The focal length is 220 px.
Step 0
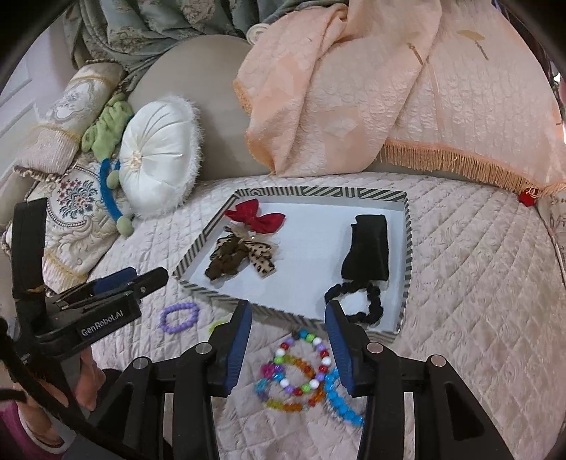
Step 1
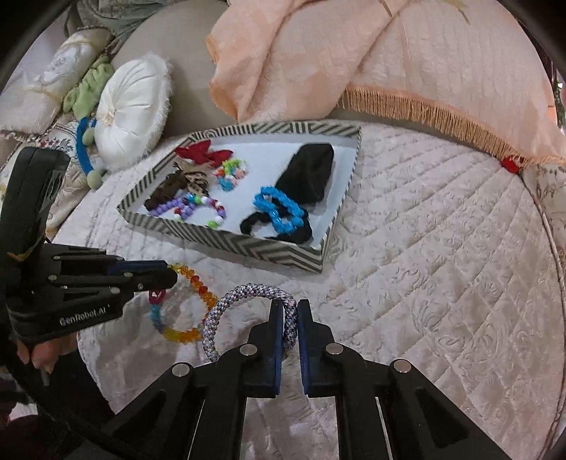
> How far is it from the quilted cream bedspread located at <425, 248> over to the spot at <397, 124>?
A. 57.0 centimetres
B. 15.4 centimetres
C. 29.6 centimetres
C.
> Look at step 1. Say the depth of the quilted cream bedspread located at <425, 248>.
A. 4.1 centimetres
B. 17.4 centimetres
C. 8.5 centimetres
B.
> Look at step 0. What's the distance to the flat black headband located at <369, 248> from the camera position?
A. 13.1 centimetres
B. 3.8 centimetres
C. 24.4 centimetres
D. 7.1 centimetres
C.
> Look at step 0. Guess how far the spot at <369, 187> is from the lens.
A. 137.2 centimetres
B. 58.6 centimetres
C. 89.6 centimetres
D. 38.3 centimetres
D.
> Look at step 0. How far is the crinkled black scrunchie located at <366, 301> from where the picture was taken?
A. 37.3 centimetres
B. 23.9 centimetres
B.
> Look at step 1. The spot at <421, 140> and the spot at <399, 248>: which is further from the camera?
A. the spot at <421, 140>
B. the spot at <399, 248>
A.
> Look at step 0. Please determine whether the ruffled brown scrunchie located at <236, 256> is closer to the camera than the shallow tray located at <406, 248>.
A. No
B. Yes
A.
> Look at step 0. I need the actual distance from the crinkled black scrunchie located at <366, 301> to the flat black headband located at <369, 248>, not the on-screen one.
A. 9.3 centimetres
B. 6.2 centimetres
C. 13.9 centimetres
B.
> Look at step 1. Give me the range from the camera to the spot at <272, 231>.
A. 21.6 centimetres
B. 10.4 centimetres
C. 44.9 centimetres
A.
